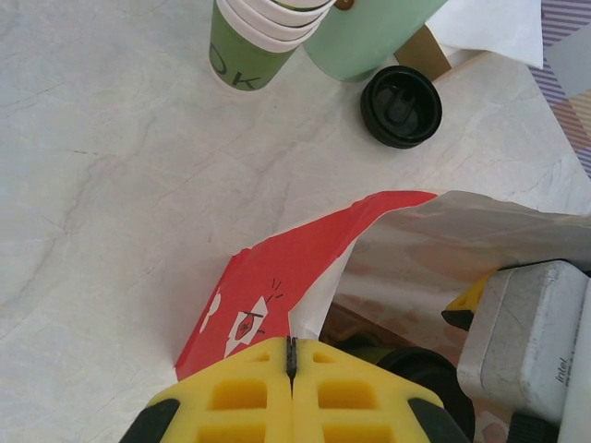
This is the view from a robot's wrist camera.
how far away is the black lid near (x=400, y=106) from the camera in this shot
Tell me briefly.
It's roughly 40.8 cm from the lens.

delta depth the spot at pixel (x=490, y=21) vs the spot at pixel (x=328, y=401)? Tell me briefly.
The spot at pixel (x=490, y=21) is farther by 36.5 cm.

From the camera's point of view, is the table near (x=111, y=185) more than 21 cm away?
Yes.

Which is at a greater distance from the camera, the pale green holder near (x=369, y=37) or the spot at pixel (x=534, y=35)? Tell me briefly.
The farther one is the spot at pixel (x=534, y=35).

how much further back is the spot at pixel (x=264, y=130) compared to the spot at pixel (x=95, y=224)
Tell me briefly.
About 6.8 cm.

What's the distance from my viewpoint to the spot at pixel (x=228, y=267)? Tell me briefly.
I'd estimate 32.1 cm.

